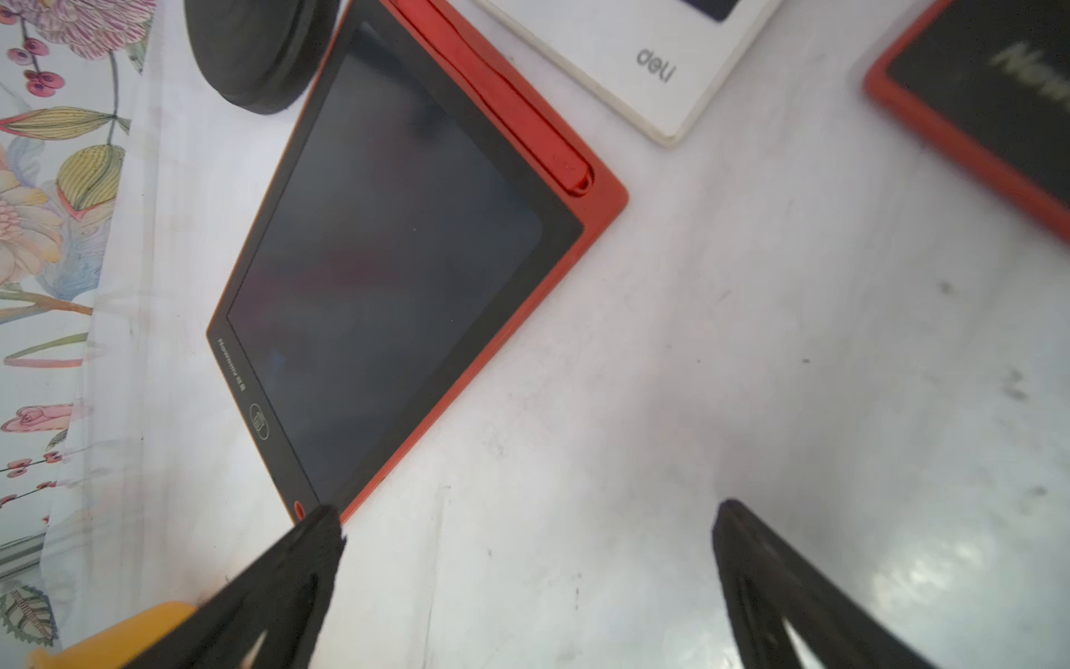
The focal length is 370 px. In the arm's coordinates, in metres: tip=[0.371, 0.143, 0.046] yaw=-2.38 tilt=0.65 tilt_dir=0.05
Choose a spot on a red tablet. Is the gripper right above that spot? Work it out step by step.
Red tablet: at (440, 198)
Where the gripper would land: (574, 481)
Gap right in the picture ≈ -0.054 m
Gap up in the picture ≈ 0.091 m
Picture right, in the arm's axes = (cos(yaw), sin(yaw)) = (cos(-2.38), sin(-2.38)) = (-0.724, -0.690)
Picture up, in the arm's axes = (-sin(yaw), cos(yaw)) = (0.690, -0.724)
Move = gap right * picture right + gap up * picture up = -0.054 * (-0.724, -0.690) + 0.091 * (0.690, -0.724) = (0.102, -0.029) m
New position = tip + move = (0.371, 0.143) + (0.102, -0.029) = (0.473, 0.114) m
Length of the move = sqrt(0.102^2 + (-0.029)^2) = 0.106 m
Lined up (within 0.02 m)? 0.106 >= 0.02, so no
